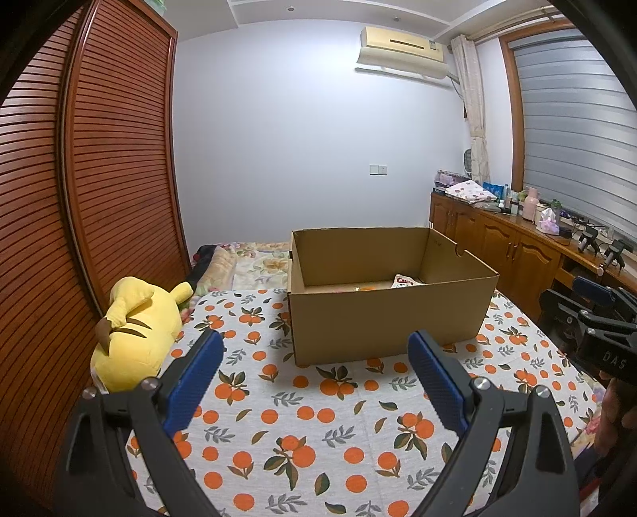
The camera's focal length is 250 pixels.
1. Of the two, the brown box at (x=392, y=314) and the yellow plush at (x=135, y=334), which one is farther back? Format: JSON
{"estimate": "yellow plush"}
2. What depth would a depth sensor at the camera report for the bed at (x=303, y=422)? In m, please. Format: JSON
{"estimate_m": 0.241}
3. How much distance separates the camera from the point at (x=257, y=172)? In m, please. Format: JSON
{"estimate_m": 2.010}
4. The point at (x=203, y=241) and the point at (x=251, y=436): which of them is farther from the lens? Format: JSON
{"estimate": "point at (x=203, y=241)"}
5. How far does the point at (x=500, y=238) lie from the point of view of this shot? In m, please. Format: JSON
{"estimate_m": 1.339}
